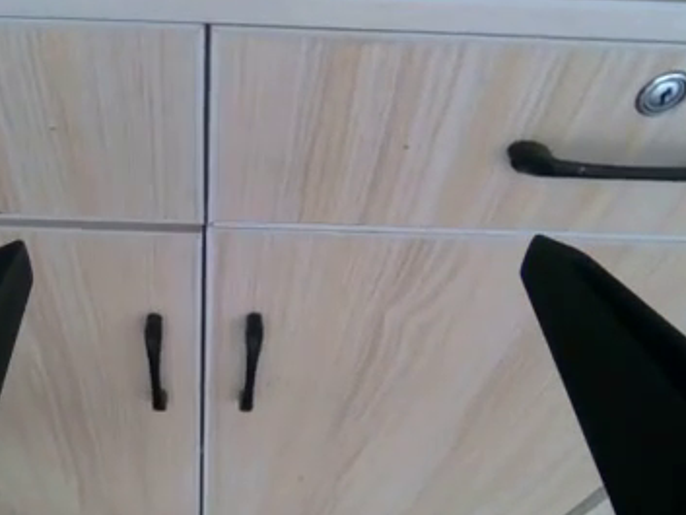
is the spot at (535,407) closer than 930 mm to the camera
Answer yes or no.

yes

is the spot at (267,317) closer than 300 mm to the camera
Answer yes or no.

no

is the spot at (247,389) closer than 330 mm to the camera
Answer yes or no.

no

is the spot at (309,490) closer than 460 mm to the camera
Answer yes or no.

no

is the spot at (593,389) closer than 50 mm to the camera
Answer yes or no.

no

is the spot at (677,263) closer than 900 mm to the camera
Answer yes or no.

yes

